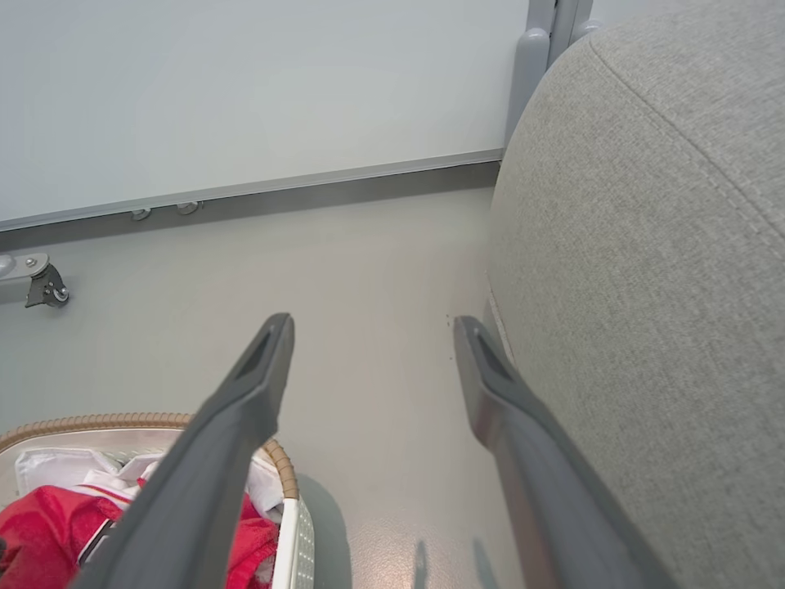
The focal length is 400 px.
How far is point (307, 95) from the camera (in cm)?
52.2
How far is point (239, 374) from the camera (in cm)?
8.7
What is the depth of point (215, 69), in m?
0.494
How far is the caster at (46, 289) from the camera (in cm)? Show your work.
Actual span ≈ 6.0 cm
Edges: (46, 304), (47, 264)
Span in pixels = √((47 − 46)² + (304 − 264)²) = 40 px
Depth = focal length × actual span ÷ span in pixels = 400 × 6.0 ÷ 40 = 60.0 cm
